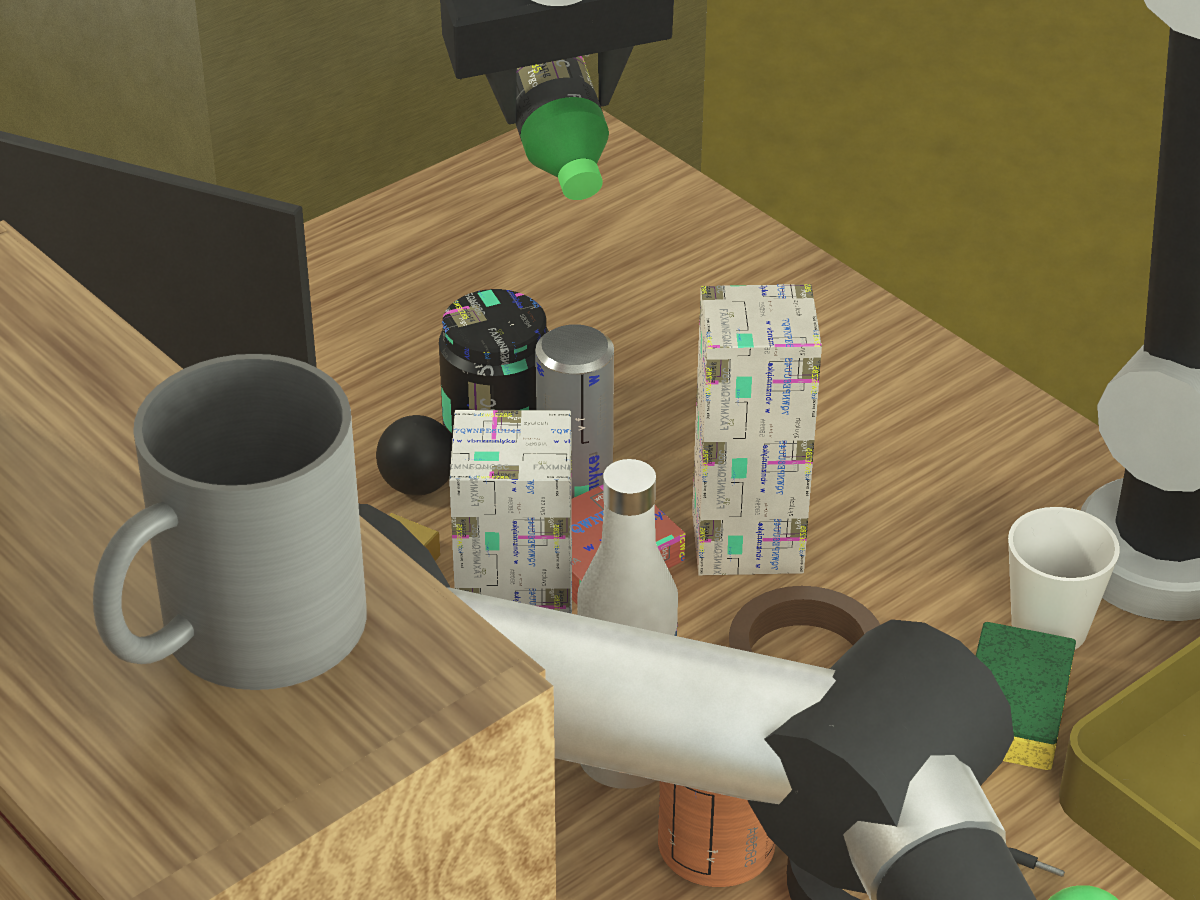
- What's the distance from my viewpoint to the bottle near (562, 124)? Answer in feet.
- About 5.7 ft.
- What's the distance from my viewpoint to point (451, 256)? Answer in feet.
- About 6.4 ft.
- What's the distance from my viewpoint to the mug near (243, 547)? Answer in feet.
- About 2.8 ft.
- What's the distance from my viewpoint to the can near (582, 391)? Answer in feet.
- About 5.4 ft.
